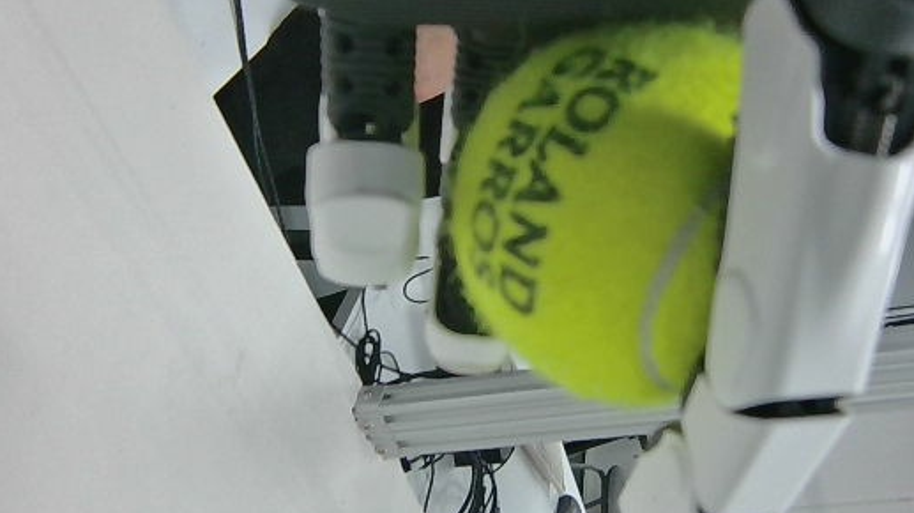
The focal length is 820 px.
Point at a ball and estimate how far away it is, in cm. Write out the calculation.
Position in the image: (596, 207)
Endpoints: (564, 386), (607, 23)
Apparent size = √((607 − 564)² + (386 − 23)²) = 366 px
Actual size ≈ 4.9 cm
Distance = focal length × actual size ÷ apparent size = 820 × 4.9 ÷ 366 = 11.0 cm
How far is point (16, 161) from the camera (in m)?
0.413
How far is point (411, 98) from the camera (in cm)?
13.3
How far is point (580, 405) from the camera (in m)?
0.653
